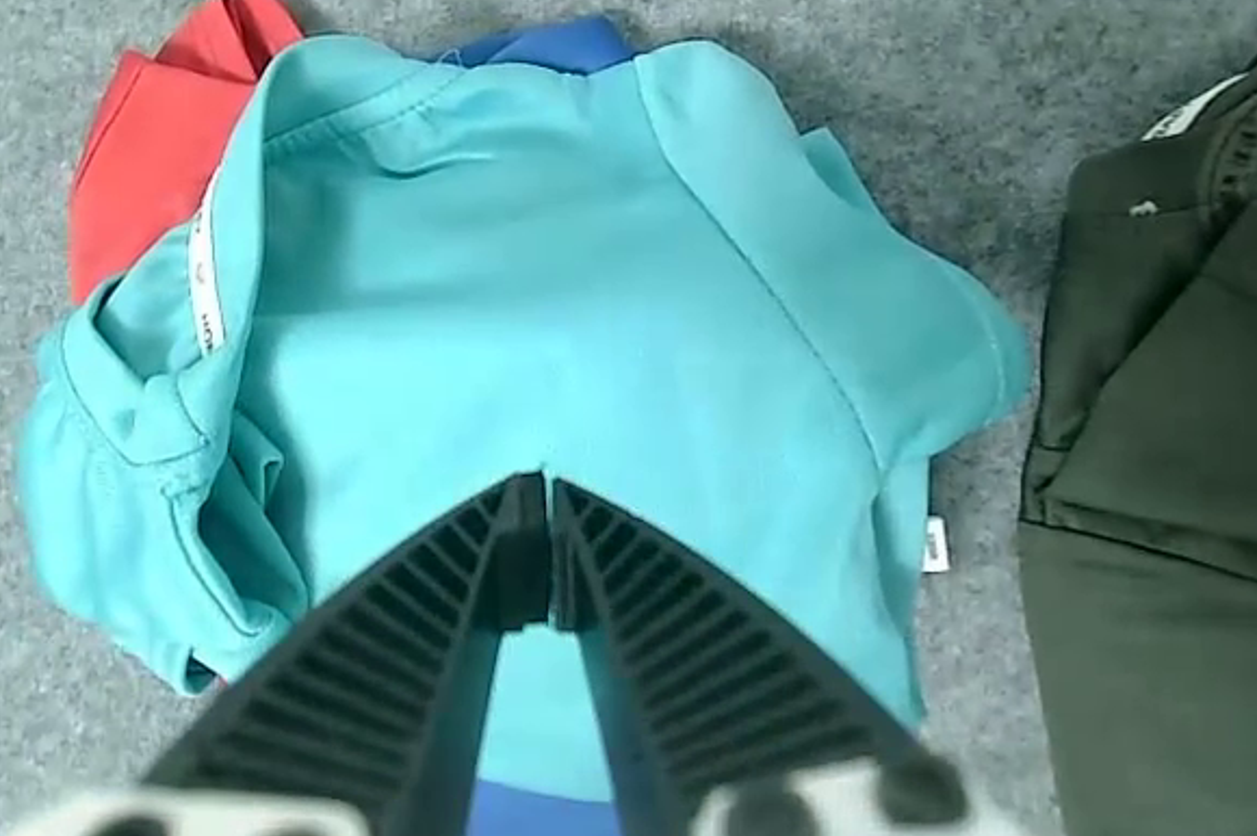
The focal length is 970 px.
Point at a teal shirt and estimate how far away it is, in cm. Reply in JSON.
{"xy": [566, 286], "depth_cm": 19.9}
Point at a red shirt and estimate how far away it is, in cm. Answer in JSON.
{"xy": [157, 126], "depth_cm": 29.9}
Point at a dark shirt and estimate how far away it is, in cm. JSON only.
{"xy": [1197, 460], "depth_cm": 24.6}
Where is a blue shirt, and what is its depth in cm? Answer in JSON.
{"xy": [545, 40], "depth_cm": 26.9}
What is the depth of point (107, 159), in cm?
30.2
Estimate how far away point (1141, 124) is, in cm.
25.4
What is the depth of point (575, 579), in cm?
11.6
